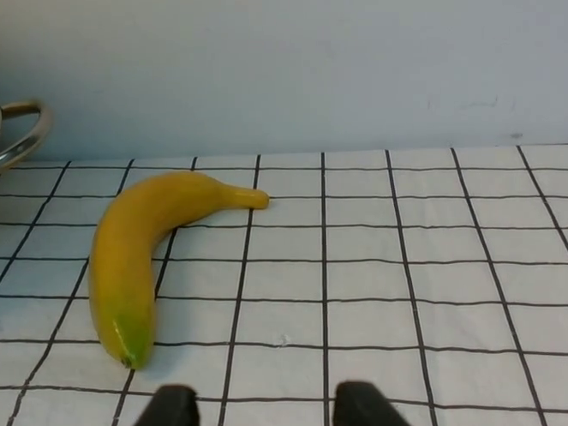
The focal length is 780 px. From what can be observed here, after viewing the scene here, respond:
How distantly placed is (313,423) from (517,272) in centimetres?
16.4

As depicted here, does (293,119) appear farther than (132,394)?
Yes

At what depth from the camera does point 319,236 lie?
18.94 inches

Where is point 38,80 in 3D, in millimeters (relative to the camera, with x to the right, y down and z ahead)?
(-177, -96, 556)

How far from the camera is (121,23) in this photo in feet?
1.744

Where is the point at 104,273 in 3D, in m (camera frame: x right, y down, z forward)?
(-0.093, 0.031, 0.397)

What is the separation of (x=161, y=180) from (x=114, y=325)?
0.135m

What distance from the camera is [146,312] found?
384 millimetres

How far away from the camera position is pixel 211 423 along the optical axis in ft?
1.131

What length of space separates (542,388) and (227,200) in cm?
23.1

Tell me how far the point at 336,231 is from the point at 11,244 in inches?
8.03

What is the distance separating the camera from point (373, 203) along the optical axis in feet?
1.684

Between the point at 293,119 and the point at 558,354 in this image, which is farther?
the point at 293,119

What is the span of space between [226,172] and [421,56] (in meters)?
0.156

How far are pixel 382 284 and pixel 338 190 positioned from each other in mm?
110

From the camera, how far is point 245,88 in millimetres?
557

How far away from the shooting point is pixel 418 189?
528 millimetres

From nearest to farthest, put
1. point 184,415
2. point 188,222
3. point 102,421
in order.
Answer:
1. point 184,415
2. point 102,421
3. point 188,222

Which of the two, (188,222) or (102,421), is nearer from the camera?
(102,421)

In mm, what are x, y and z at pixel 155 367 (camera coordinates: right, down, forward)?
(-64, 76, 379)

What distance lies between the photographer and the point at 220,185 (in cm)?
50.9

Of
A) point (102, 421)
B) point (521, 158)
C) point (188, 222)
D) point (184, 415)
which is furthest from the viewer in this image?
point (521, 158)

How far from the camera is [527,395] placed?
0.358 metres
